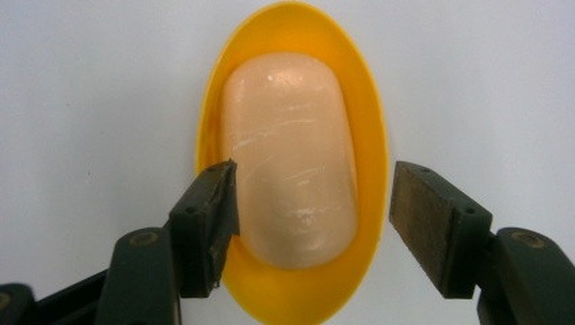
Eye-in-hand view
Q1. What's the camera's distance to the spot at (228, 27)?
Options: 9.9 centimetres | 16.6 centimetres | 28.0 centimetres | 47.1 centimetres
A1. 16.6 centimetres

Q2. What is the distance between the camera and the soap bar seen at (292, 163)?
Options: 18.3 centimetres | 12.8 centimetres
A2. 12.8 centimetres

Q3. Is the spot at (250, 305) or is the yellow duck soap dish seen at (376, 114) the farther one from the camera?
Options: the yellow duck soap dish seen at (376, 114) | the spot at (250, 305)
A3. the yellow duck soap dish seen at (376, 114)

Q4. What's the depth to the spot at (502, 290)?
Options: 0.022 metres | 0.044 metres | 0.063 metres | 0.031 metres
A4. 0.063 metres

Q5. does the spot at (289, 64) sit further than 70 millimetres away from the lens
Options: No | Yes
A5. Yes

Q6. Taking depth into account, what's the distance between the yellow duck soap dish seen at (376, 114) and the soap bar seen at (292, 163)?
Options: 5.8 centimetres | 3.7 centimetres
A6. 5.8 centimetres

